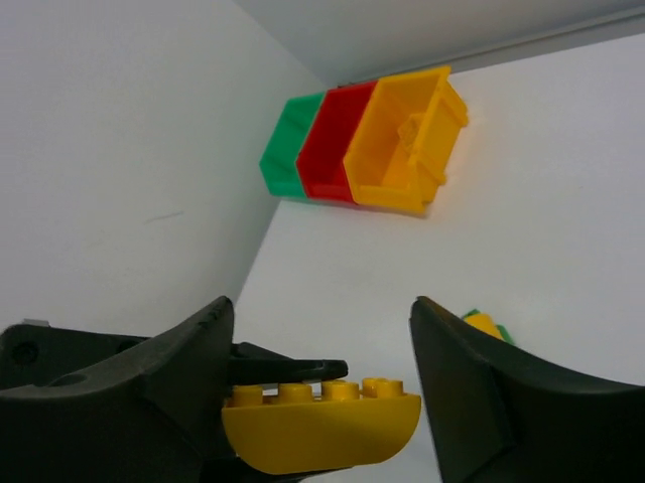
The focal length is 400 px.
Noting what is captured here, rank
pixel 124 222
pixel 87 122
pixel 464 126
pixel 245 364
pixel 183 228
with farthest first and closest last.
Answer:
pixel 183 228, pixel 124 222, pixel 87 122, pixel 464 126, pixel 245 364

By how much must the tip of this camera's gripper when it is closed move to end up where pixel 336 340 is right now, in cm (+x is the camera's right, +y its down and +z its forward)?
(1.4, 10.8, 39.1)

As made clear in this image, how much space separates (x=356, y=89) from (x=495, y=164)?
24.9cm

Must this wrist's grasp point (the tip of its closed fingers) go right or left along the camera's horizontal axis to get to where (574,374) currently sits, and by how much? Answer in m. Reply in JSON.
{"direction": "right", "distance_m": 0.050}

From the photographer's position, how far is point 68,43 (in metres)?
0.598

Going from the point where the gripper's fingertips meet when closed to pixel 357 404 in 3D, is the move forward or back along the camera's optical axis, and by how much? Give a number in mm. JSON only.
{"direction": "back", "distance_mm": 27}

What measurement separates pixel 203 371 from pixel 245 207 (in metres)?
0.747

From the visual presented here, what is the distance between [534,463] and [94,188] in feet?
2.405

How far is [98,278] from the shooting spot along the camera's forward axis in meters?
0.676

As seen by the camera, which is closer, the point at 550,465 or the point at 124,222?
the point at 550,465

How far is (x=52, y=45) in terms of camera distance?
587 millimetres

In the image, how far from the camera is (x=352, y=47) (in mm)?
737

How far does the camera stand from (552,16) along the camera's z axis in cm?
51.0

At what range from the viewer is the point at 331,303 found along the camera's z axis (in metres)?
0.573

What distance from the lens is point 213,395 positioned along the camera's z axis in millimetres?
116

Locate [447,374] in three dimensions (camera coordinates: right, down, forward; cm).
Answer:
(3.2, 3.4, 10.3)

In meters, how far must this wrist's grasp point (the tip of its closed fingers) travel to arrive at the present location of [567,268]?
0.323

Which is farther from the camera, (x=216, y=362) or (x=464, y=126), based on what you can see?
(x=464, y=126)

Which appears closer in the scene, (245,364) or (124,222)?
(245,364)

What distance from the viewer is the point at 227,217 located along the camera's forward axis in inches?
31.92

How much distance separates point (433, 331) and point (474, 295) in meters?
0.340

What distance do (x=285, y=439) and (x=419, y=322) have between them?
0.184 feet

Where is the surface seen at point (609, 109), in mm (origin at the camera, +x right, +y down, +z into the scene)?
(292, -140, 405)

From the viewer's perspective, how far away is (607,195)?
37.5 centimetres

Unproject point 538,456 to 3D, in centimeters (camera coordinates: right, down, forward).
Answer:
(3.3, 3.3, 6.1)

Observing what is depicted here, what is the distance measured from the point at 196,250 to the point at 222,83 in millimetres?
328

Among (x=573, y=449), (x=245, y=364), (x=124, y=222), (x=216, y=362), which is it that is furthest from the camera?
(x=124, y=222)
